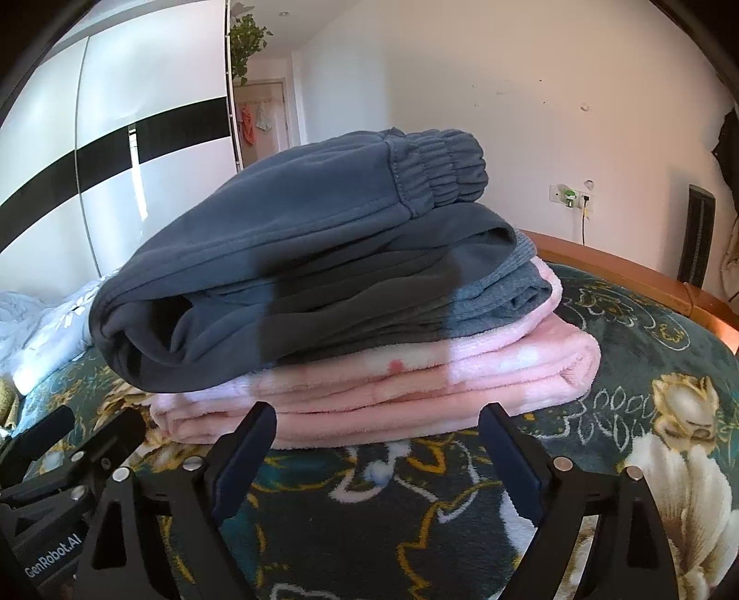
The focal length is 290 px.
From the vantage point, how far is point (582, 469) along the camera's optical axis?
0.118 m

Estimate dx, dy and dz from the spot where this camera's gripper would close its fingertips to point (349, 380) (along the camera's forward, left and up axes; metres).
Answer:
(0.015, 0.014, 0.008)

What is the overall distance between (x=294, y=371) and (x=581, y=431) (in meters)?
0.182

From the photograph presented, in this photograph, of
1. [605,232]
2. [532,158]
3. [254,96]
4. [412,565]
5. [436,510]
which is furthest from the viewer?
[254,96]

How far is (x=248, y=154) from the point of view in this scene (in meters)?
2.549

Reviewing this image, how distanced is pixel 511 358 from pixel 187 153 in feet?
5.982

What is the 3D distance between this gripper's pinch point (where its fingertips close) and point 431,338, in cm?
4.4

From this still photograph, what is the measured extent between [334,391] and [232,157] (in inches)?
70.33

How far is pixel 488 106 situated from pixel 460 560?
5.937 feet

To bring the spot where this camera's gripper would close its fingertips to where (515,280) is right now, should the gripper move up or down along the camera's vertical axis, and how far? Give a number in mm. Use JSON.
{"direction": "up", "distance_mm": 62}

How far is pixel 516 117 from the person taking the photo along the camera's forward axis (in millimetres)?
1078

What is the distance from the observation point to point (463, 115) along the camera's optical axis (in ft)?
4.285

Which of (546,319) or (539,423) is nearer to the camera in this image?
(539,423)

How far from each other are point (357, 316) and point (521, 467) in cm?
8.8

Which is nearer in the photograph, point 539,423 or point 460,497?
point 460,497

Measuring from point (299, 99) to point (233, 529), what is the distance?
11.788ft

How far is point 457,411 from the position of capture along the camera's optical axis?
154 millimetres

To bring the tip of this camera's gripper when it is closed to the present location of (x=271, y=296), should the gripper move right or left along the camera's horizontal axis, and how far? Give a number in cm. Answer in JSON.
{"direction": "left", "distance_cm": 5.0}

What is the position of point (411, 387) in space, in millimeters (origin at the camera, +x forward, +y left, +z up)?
(149, -20, -33)

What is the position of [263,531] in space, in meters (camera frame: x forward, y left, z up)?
(0.117, 0.061, -0.113)

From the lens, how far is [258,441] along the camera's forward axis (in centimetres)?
9.3

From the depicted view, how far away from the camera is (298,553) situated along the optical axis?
0.350 ft

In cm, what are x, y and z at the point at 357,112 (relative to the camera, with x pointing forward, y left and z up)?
(193.3, 15.1, 181.1)

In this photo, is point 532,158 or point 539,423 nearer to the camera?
point 539,423

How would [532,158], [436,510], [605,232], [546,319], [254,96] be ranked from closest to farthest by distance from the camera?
[436,510] → [546,319] → [605,232] → [532,158] → [254,96]

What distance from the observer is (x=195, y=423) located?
0.152m

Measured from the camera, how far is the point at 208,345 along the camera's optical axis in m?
0.124
